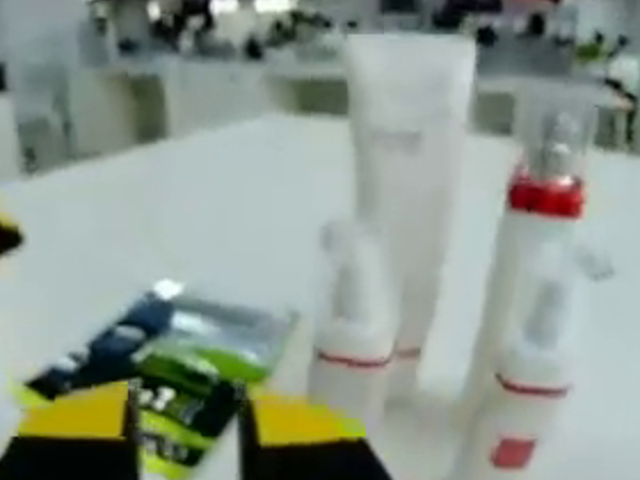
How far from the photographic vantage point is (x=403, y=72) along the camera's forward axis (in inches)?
7.94

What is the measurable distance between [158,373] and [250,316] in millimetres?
86

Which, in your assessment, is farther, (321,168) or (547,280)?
(321,168)

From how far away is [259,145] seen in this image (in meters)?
0.834

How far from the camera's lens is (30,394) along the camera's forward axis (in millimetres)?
237

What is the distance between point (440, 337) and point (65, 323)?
26.3 cm

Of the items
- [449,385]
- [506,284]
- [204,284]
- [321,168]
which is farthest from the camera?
[321,168]

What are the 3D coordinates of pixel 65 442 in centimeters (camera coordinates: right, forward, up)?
(-4.4, 7.6, -4.0)

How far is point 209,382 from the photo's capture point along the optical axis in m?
0.271

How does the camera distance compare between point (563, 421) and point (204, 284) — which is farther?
point (204, 284)

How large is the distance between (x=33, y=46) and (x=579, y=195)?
181.88 inches

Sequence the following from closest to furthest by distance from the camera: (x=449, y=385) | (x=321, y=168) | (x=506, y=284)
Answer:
(x=506, y=284)
(x=449, y=385)
(x=321, y=168)

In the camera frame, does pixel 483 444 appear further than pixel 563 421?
No

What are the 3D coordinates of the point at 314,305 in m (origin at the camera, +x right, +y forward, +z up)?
(-0.003, 0.360, -0.048)

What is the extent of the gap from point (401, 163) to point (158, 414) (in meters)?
0.178

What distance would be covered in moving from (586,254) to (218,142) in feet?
2.110

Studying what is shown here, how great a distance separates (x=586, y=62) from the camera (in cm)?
382.2

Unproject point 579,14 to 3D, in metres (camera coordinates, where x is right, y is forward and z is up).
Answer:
(2.795, 4.062, 2.084)

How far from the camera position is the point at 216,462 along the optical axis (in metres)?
0.217

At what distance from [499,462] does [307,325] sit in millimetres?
193

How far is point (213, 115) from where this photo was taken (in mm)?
2957

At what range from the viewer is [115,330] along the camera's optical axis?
1.006ft

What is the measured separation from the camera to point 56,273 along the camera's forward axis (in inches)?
14.73
